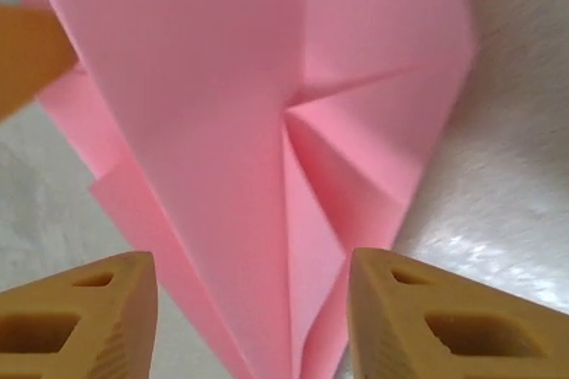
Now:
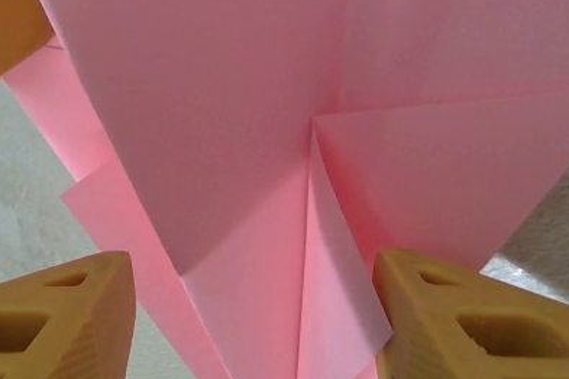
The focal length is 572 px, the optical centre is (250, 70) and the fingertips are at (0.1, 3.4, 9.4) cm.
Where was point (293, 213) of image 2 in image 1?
[274, 195]
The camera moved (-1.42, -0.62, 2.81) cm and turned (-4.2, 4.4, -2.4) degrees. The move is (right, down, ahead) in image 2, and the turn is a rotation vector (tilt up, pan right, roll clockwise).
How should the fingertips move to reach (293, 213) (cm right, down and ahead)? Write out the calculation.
Same point in image 1: (274, 195)
Lens distortion: small
Corrected for the turn = (274, 195) rotated by (4.2, -4.4, 2.4) degrees = (226, 152)
Parallax in x = 226 - 293 = -67 px
Pixels from centre = 226 - 250 = -24 px
Depth = (focal length × move right - pixels from centre × move ahead) / parallax = (572 × (-1.42) - (-24) × 2.81) / (-67) = (-812.24 - (-67.44)) / (-67) = -744.8 / (-67) = 11.1 cm
Right of the camera = (x - centre x) × depth / focal length = (293 - 250) × 11.1 / 572 = 0.8 cm
Down from the camera = (y - centre y) × depth / focal length = (213 - 70) × 11.1 / 572 = 2.8 cm
Offset = (right, down, depth) - fingertips = (0.8, 2.8, 11.1) - (0.1, 3.4, 9.4) = (0.7, -0.6, 1.7) cm
Between the fingers? no
